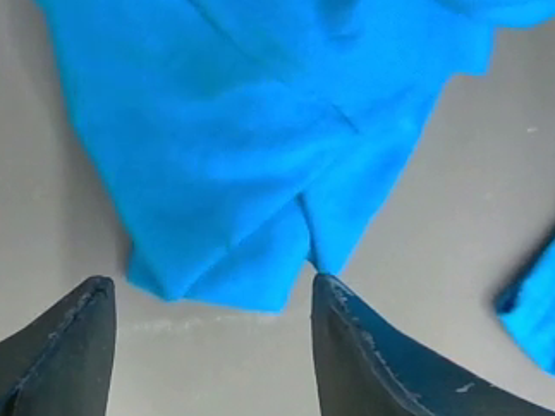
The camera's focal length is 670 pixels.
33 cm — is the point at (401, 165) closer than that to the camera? Yes.
